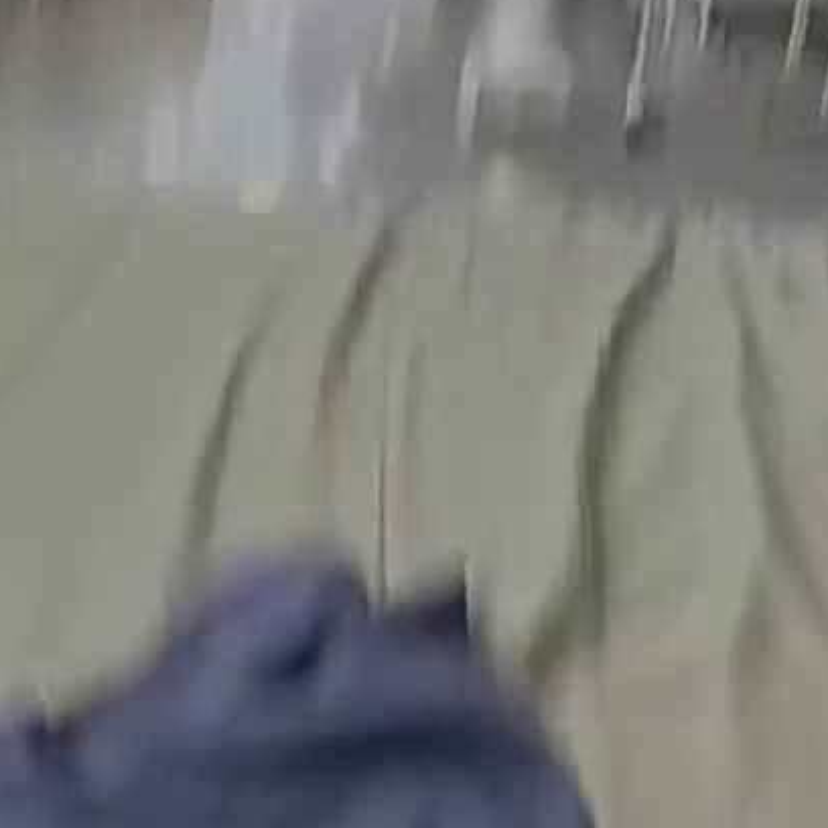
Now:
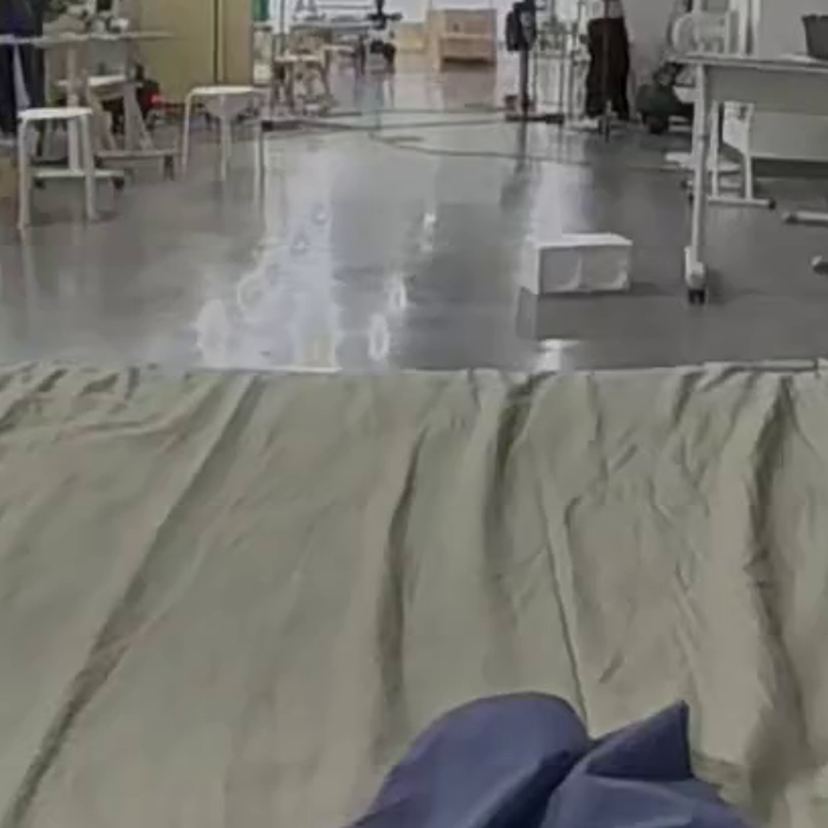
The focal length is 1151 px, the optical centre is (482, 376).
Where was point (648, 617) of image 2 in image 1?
[468, 476]
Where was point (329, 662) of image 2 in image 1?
[144, 501]
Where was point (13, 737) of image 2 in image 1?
out of view
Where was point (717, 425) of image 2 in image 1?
[588, 278]
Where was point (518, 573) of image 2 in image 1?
[350, 418]
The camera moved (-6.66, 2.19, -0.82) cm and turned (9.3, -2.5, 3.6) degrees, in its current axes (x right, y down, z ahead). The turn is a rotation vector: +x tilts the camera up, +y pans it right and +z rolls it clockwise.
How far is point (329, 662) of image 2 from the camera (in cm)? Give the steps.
Match in image 1: (144, 501)
Lens distortion: too large to triangulate
Depth by eye ≈ 59.0 cm
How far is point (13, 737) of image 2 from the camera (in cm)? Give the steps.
Match in image 1: out of view, so can't triangulate
Depth by eye ≈ 50.5 cm
